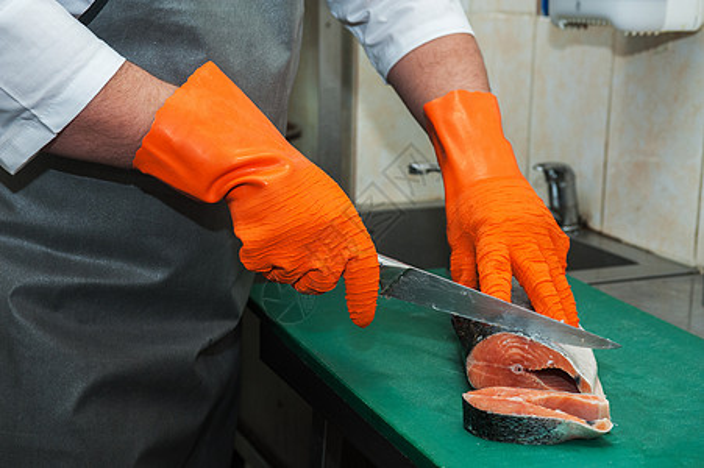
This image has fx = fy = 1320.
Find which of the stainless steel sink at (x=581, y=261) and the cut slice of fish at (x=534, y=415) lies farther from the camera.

the stainless steel sink

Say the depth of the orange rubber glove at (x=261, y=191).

107.6 cm

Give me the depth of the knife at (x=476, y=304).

113.4 cm

